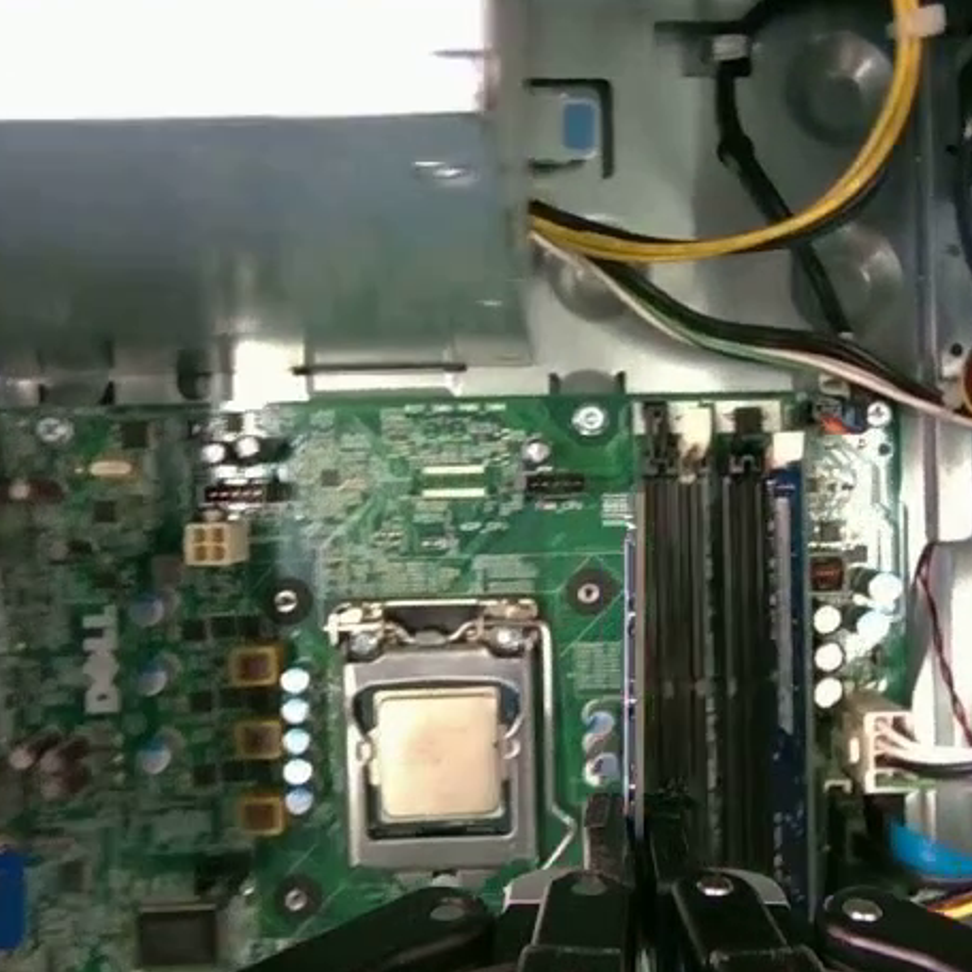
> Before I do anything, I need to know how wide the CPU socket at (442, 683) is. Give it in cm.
4.6 centimeters
